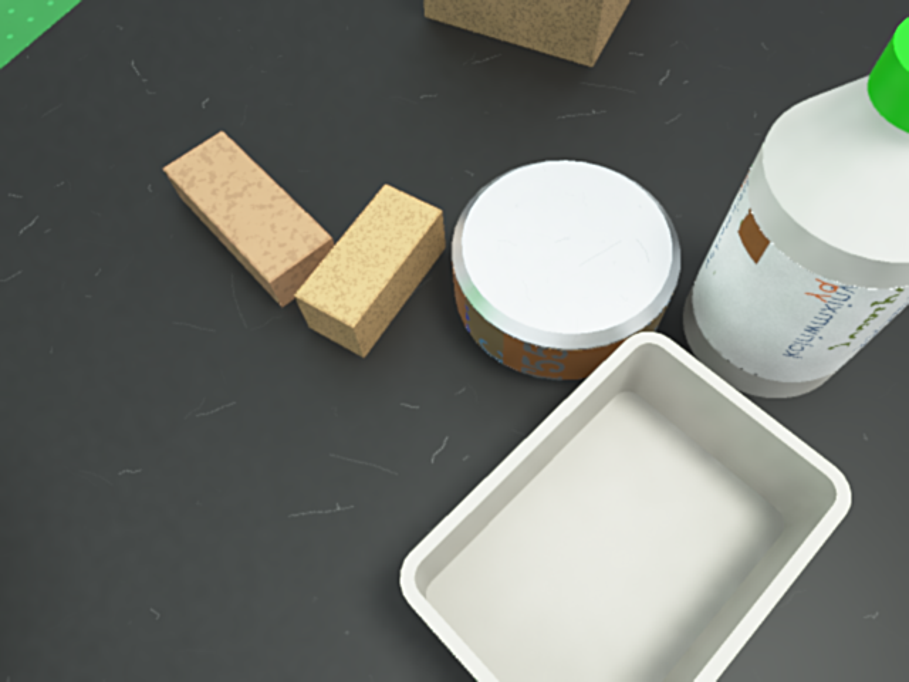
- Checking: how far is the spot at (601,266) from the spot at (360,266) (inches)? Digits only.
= 3.6
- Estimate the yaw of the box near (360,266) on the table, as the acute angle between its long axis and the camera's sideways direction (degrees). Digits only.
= 58
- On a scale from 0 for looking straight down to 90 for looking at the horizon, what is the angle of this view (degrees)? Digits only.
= 27
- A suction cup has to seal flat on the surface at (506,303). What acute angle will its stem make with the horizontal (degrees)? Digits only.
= 89
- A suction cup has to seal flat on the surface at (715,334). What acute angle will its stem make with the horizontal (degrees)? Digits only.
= 0
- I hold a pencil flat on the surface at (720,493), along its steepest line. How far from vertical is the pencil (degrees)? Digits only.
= 90
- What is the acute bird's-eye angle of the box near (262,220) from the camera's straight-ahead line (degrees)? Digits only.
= 37
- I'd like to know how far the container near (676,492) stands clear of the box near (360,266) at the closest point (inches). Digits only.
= 3.1
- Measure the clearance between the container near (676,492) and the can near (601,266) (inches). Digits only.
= 0.2
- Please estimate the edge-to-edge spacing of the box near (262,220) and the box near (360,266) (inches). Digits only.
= 0.3
